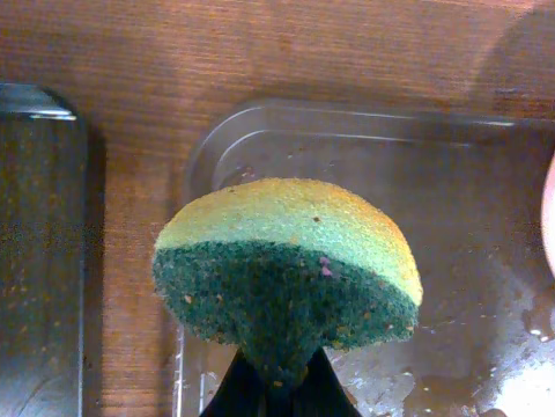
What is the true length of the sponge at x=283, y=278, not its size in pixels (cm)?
5 cm
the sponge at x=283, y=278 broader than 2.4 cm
yes
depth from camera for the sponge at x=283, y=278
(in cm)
7 cm
